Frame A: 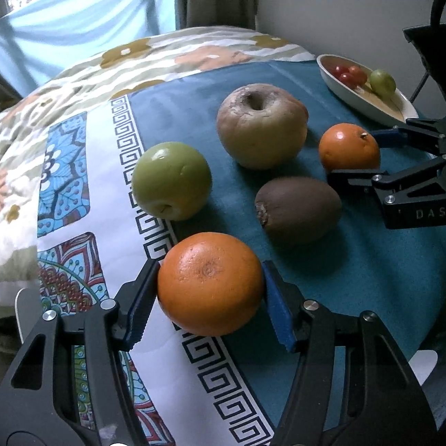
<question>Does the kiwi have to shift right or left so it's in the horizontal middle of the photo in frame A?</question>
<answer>left</answer>
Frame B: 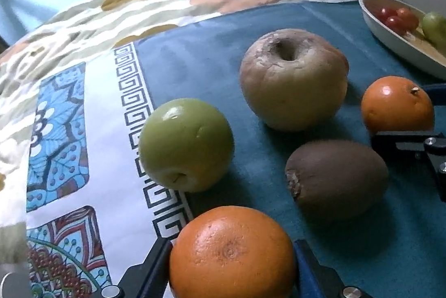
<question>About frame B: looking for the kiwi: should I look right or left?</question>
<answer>right</answer>
